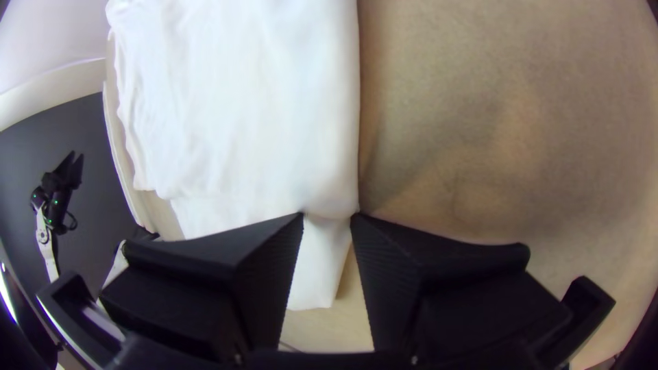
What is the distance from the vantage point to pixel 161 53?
180 mm

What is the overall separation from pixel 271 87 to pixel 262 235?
76 mm

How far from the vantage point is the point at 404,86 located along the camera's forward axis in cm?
8.4

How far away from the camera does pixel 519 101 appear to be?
6.2 cm

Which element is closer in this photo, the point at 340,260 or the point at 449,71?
the point at 449,71

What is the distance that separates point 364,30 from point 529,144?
7.8cm

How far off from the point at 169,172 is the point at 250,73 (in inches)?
7.40

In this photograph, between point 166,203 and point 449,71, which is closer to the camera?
point 449,71

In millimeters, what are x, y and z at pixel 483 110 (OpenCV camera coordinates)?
(55, -17, 71)

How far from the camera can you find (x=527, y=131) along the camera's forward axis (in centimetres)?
6.3

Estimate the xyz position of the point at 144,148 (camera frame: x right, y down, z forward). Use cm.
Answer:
(-29.4, -1.4, 28.9)

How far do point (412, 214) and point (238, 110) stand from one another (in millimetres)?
113

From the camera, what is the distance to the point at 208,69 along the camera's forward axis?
143 mm

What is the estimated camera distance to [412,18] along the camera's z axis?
73 mm

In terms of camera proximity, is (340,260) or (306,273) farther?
(306,273)

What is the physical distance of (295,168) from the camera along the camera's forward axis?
11.5cm

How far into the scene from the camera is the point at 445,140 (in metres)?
0.082

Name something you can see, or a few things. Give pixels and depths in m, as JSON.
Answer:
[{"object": "t-shirt", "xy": [254, 116], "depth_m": 0.126}]
